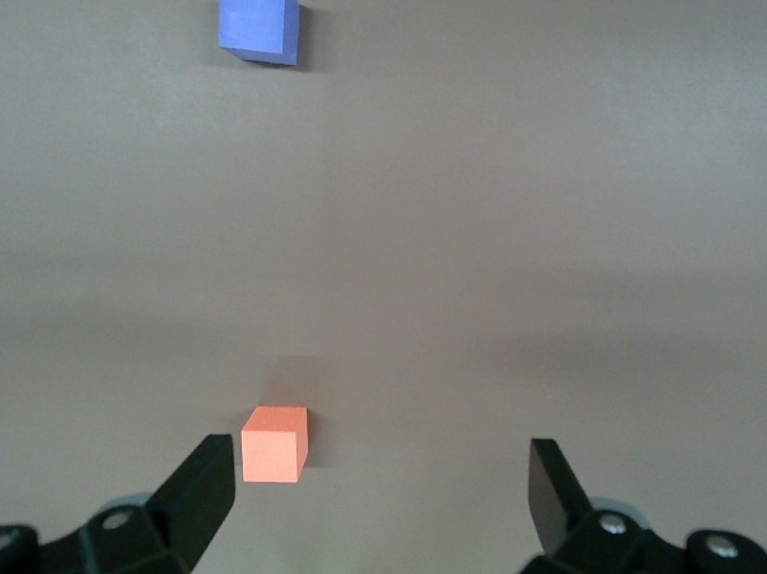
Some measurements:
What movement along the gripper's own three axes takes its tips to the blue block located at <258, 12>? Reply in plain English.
Using the gripper's own axes, the move from the fingertips to the blue block located at <258, 12> is 13.5 cm left, 25.6 cm up and 32.9 cm forward.
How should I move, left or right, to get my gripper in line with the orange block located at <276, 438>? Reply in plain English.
In this image, the orange block located at <276, 438> sits on the gripper's left.
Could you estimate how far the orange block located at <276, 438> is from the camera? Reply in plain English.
The camera sees the orange block located at <276, 438> at a depth of 55.0 cm.
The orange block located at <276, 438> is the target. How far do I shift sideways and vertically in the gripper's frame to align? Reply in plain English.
Aligning the claw with the orange block located at <276, 438> in the tool frame takes 14.3 cm left and 17.5 cm down.
